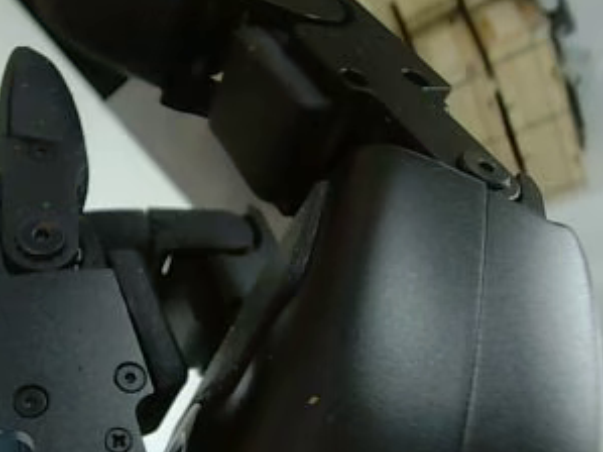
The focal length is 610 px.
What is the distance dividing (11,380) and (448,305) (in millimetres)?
51

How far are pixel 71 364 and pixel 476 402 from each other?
46mm

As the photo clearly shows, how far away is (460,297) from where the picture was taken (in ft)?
0.233

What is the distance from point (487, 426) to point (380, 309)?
0.015 metres

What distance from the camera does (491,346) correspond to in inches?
2.70

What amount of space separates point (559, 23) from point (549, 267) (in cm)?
298.5

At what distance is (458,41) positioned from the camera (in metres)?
2.895

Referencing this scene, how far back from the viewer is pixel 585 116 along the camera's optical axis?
10.295 feet

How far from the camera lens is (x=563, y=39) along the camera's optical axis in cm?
283.9

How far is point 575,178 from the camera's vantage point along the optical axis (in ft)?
10.094

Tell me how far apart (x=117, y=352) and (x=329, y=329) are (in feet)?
0.094

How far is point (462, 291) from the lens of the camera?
0.234 feet

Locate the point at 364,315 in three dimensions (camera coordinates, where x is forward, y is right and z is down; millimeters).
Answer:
(64, 6, 9)

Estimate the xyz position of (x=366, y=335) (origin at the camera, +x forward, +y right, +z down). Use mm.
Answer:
(63, 6, 11)

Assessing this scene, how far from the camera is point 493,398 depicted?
0.065 meters

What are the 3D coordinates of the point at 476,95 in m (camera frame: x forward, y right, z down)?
(2.979, 0.749, -0.563)

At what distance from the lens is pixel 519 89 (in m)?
2.936
